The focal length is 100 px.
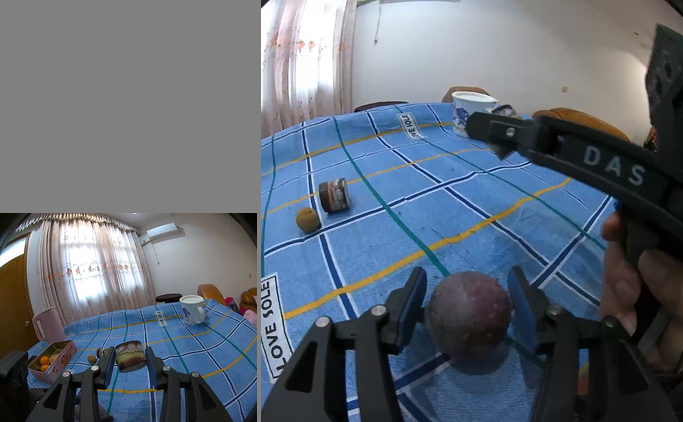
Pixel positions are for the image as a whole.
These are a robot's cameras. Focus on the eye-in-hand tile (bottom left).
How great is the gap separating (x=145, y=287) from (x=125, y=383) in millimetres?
2238

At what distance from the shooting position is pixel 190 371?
0.151 meters

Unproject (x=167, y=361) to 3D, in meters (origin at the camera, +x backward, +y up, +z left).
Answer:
(-0.199, -0.086, -0.086)

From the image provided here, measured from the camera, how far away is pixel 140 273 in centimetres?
203.0

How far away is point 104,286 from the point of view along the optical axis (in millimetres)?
1443

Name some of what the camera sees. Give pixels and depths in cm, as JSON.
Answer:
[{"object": "rusty cut fruit chunk", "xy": [131, 357], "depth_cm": 9.4}, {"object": "pink tin", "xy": [64, 357], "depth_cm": 26.5}, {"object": "white mug", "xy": [192, 312], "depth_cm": 29.8}, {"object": "pink lid", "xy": [48, 324], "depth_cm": 42.9}]

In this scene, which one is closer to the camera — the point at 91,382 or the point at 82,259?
the point at 91,382

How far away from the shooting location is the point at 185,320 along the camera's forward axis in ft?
1.139

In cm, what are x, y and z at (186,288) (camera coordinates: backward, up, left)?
(-196.5, 83.7, -135.8)

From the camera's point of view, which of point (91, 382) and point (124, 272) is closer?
point (91, 382)

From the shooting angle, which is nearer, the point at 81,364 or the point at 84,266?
the point at 81,364

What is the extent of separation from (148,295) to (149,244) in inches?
57.80

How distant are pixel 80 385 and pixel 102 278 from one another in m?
1.582

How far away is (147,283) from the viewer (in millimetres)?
2246

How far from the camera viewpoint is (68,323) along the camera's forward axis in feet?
3.485

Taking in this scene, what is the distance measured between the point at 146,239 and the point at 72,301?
2.438m

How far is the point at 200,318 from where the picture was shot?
0.888 ft

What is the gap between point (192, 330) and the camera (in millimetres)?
291
